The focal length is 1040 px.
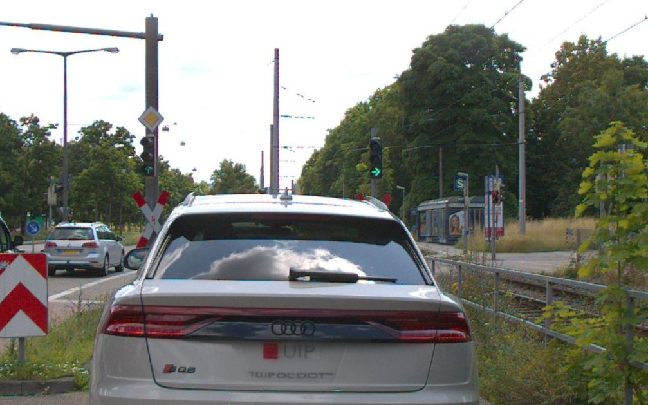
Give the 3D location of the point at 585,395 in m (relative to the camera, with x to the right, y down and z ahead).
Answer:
(1.96, 1.38, 7.83)

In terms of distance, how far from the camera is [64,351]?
1083 cm

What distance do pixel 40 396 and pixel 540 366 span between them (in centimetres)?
439

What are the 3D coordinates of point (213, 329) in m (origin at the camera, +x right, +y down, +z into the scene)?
(-0.50, 0.55, 4.71)

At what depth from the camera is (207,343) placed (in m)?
4.65

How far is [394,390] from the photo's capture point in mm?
4653

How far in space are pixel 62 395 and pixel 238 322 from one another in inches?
201

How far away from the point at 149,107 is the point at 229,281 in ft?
58.7

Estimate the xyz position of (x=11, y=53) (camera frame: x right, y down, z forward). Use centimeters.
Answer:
(-1646, -750, 5456)

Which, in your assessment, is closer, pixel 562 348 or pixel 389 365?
pixel 389 365

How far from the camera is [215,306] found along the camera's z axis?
4665 millimetres

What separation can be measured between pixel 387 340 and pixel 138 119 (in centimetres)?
1756

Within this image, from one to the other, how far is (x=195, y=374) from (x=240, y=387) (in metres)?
0.21

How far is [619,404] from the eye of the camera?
7.64 metres

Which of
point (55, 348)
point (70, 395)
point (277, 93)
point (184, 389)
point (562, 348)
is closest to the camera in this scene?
point (184, 389)

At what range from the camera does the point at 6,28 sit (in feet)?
72.2

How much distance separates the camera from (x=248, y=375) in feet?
15.1

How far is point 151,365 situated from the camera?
464 cm

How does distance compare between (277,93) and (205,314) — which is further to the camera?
(277,93)

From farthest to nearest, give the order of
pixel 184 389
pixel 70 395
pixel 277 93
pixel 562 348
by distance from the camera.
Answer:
pixel 277 93 > pixel 70 395 > pixel 562 348 > pixel 184 389

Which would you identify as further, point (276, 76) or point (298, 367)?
point (276, 76)

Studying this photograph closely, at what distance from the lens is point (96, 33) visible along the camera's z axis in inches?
874

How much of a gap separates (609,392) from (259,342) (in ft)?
12.6
